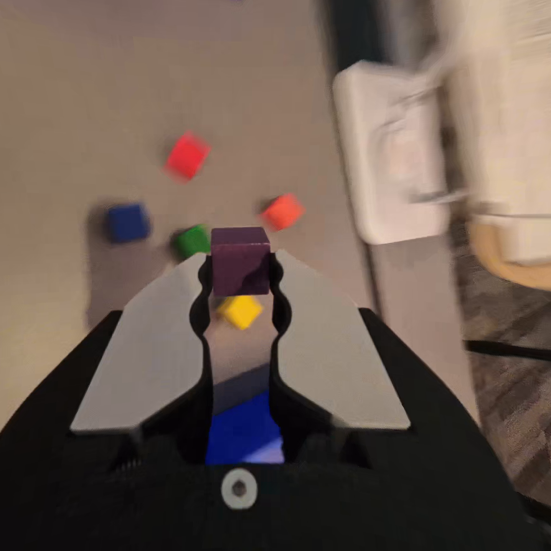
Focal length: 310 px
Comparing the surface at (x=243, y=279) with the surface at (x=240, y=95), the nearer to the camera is the surface at (x=243, y=279).
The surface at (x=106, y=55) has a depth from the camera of 243 millimeters.
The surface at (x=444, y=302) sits 486 millimeters from the camera.
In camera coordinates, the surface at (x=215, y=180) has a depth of 294 millimeters.
